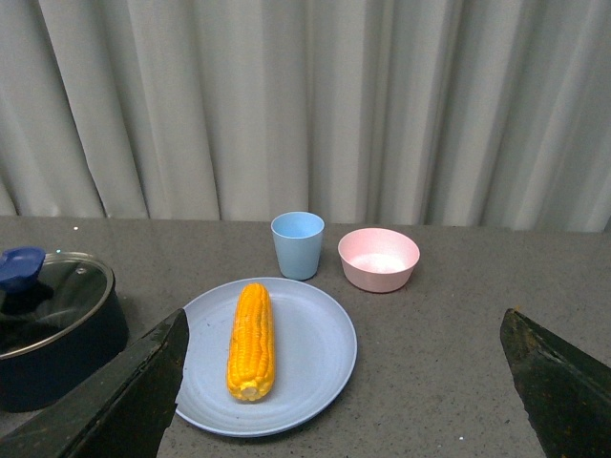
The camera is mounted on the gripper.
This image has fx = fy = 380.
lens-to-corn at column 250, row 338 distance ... 40.6 centimeters
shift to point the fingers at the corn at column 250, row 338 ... 6.8 centimeters to the left, then 23.1 centimeters down
